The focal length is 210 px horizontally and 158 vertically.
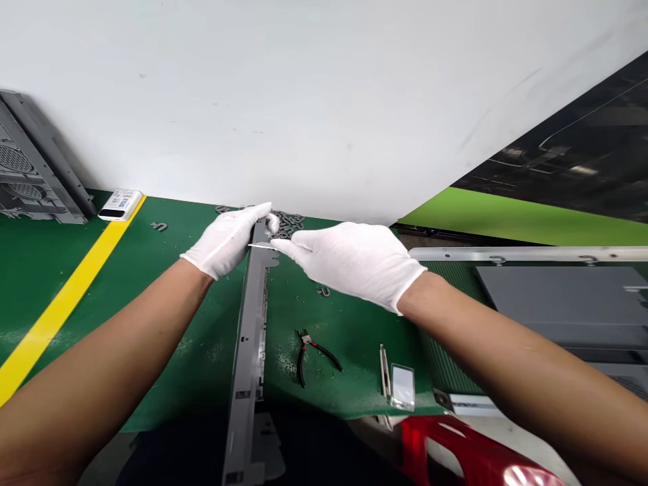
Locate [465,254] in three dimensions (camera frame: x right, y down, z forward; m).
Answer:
(0.410, 0.046, 0.696)

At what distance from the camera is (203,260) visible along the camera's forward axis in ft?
0.75

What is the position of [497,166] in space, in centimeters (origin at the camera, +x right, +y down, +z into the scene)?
(84.4, -50.4, 119.7)

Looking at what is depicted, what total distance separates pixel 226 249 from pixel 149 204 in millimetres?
597

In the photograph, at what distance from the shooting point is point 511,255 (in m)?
0.68

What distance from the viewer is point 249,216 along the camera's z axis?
0.840 feet

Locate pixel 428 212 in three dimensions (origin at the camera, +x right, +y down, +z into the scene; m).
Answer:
(0.504, -0.202, 1.148)

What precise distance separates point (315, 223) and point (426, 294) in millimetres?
705

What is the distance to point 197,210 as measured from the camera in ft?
2.19

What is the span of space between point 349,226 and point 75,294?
0.68 metres

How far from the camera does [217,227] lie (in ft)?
0.81

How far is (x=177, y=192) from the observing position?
639mm

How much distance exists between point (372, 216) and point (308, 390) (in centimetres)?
70.9

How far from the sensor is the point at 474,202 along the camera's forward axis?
1016 mm

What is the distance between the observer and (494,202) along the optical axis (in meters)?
1.01

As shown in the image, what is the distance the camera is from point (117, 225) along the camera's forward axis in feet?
1.78

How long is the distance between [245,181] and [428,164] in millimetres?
518
